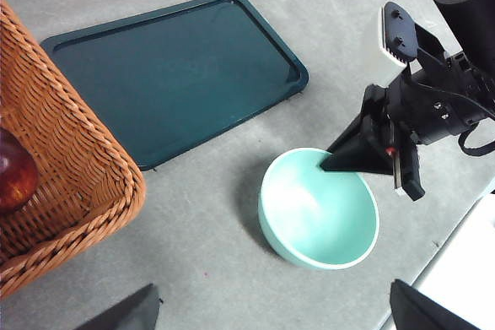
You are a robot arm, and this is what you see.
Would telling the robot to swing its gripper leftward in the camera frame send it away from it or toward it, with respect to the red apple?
Toward it

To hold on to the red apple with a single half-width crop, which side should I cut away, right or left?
Right

